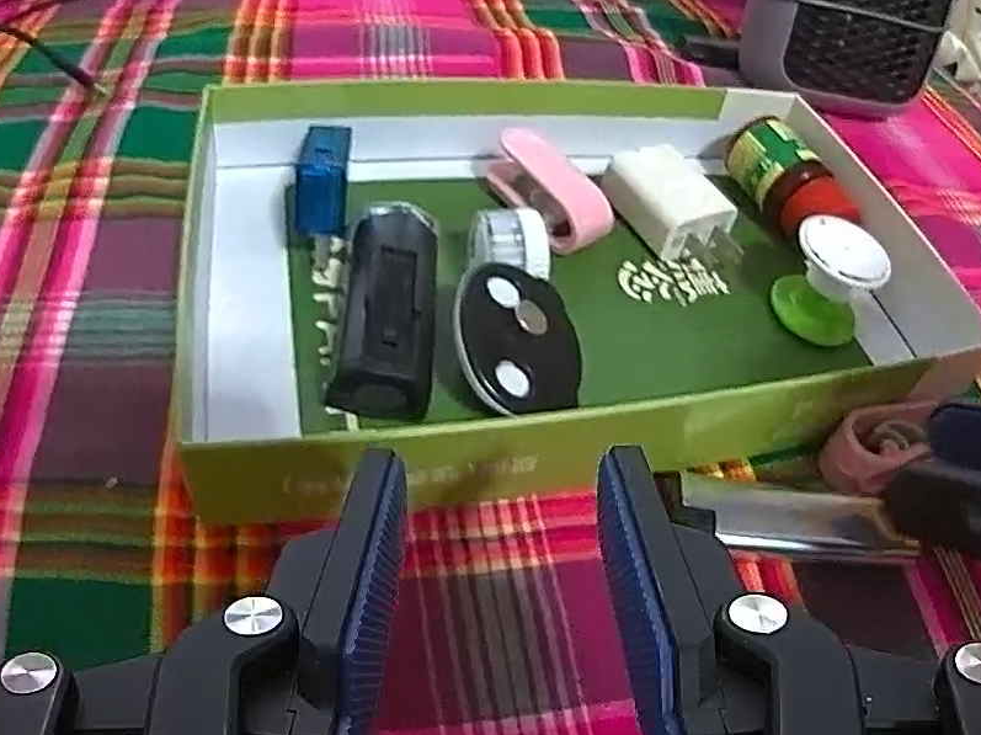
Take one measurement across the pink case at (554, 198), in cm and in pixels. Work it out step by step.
Actual span ≈ 4.5 cm
Edge pixels: (500, 145), (596, 239)
Apparent span = √((596 - 500)² + (239 - 145)²) = 134 px
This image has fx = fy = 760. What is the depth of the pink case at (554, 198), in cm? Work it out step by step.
Distance from the camera = focal length × actual span / apparent span = 760 × 4.5 / 134 = 25.5 cm
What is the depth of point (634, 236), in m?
0.268
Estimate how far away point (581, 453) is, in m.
0.175
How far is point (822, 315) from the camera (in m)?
0.242
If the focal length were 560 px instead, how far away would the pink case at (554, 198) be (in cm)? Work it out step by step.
Distance from the camera = focal length × actual span / apparent span = 560 × 4.5 / 134 = 18.8 cm
